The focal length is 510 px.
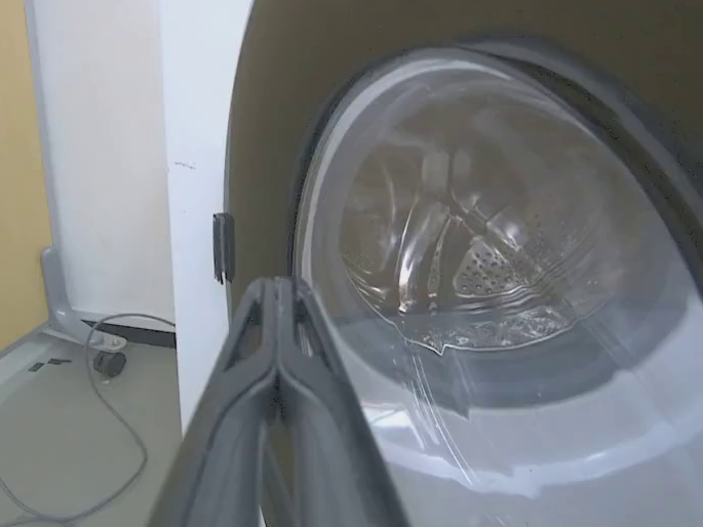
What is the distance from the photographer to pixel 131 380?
1013mm

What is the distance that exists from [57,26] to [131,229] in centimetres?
42.4

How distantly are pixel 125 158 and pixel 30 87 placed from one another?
0.226 metres

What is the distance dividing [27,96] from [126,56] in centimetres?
21.6

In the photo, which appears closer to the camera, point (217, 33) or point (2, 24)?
point (217, 33)

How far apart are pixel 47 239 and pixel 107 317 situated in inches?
8.61

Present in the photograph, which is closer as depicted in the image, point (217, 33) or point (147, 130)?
point (217, 33)

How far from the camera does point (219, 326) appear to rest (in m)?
0.485

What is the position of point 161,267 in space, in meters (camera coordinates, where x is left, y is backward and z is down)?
(0.422, -1.068, 0.009)

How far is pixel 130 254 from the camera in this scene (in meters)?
1.064

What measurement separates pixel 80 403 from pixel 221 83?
797mm

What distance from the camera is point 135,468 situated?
0.786 metres

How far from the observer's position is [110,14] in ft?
2.922

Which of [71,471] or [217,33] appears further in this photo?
[71,471]

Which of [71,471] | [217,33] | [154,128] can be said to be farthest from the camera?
[154,128]

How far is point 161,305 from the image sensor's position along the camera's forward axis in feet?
3.606

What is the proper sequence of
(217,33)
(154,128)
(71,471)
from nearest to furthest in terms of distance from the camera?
(217,33)
(71,471)
(154,128)

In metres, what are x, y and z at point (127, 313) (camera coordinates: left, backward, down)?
(0.515, -1.098, 0.116)

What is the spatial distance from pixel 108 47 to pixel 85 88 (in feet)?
0.317

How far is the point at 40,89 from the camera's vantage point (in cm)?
94.3

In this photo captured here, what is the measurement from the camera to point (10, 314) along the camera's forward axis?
3.067 ft

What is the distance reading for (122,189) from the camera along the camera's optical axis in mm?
1012

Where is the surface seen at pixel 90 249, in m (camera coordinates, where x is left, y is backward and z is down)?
(0.588, -1.066, -0.030)
